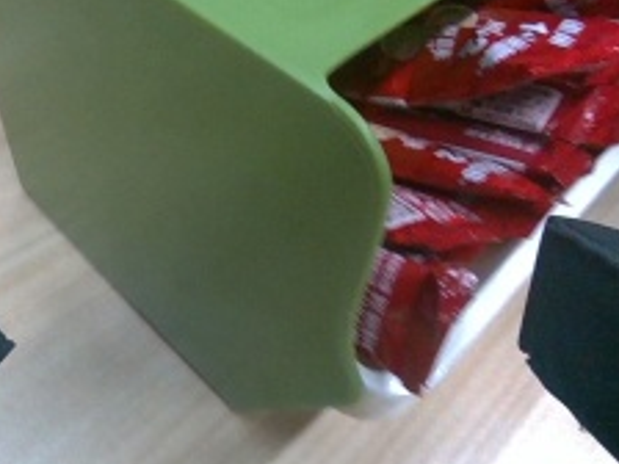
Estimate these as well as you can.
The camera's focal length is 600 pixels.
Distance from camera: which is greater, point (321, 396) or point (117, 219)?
Point (117, 219).
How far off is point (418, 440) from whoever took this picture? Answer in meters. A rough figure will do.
0.19 metres.
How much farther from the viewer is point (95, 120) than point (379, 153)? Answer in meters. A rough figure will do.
0.05 metres.
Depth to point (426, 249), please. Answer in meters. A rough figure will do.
0.14 metres.
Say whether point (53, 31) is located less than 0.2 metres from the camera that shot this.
Yes.
